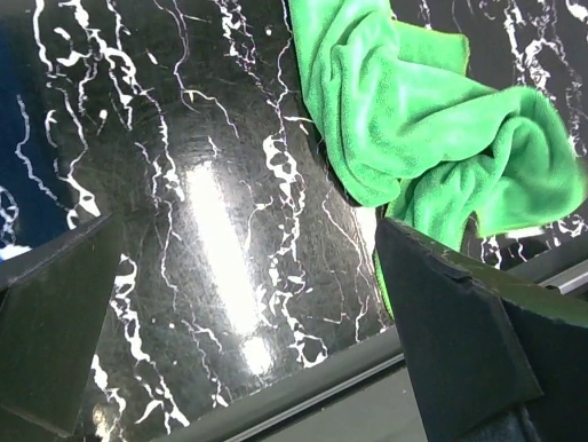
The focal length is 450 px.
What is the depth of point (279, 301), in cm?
38.3
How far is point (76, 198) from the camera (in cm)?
33.9
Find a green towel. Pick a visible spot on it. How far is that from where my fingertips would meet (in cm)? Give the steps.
Where the fingertips would meet: at (248, 229), depth ≈ 14.9 cm
Green towel: at (442, 147), depth ≈ 37.0 cm
Forward = object depth − fingertip depth = 37.0 − 14.9 = 22.1 cm
Right of the fingertips ≈ 15.8 cm
Down from the fingertips ≈ -3.9 cm
Distance = √(forward² + right² + down²) = √(22.1² + 15.8² + (-3.9)²) = 27.4 cm
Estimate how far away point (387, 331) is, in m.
0.413
